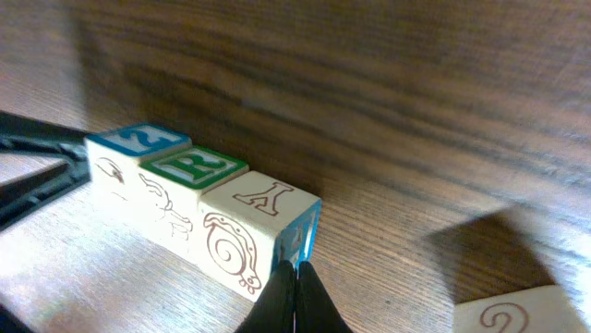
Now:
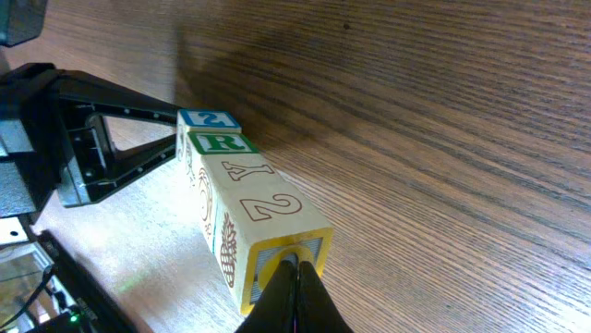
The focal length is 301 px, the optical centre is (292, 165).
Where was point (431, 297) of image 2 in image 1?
[374, 297]
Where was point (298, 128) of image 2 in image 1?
[194, 103]
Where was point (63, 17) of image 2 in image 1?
out of view
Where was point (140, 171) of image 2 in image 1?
moved
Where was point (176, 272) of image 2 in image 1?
[94, 294]
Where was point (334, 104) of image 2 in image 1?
[231, 66]
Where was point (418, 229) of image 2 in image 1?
[351, 218]
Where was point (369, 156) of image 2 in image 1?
[282, 131]
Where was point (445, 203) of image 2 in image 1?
[378, 182]
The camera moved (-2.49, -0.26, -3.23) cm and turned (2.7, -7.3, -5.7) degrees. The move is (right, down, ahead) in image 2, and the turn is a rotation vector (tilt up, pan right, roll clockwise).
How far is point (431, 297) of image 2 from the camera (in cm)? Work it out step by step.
In image 1: (374, 297)
Lens distortion: small
With the camera's turn undone = (374, 297) rotated by (-2.7, 7.3, 5.7) degrees = (404, 330)
Shift in y = 330 − 297 = 33 px
Pixels from centre = 330 − 165 = 165 px
Depth = (focal length × move down − pixels from centre × move ahead) / shift = (301 × (-0.26) − 165 × (-3.23)) / 33 = (-78.26 − (-532.95)) / 33 = 454.69 / 33 = 13.8 cm
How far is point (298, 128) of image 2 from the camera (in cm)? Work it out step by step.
In image 1: (194, 103)
Lens distortion: small
With the camera's turn undone = (194, 103) rotated by (-2.7, 7.3, 5.7) degrees = (241, 112)
Shift in x = 241 − 298 = -57 px
Pixels from centre = 241 − 292 = -51 px
Depth = (focal length × move right − pixels from centre × move ahead) / shift = (301 × (-2.49) − (-51) × (-3.23)) / (-57) = (-749.49 − 164.73) / (-57) = -914.22 / (-57) = 16.0 cm
